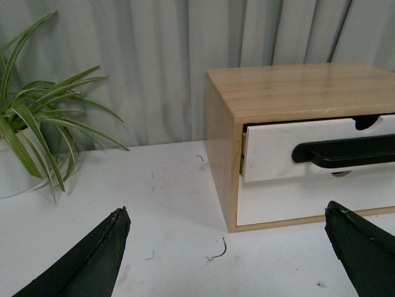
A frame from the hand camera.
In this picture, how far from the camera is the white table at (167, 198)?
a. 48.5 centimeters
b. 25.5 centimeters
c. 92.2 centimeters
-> a.
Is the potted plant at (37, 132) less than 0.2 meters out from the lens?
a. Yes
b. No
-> b.
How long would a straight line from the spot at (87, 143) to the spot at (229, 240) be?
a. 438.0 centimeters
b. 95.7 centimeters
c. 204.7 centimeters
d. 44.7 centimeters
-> d.
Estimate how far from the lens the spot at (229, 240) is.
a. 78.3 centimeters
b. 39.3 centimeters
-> b.
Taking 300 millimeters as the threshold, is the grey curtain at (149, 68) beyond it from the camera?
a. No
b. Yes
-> b.
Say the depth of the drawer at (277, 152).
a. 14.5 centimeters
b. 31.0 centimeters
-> b.
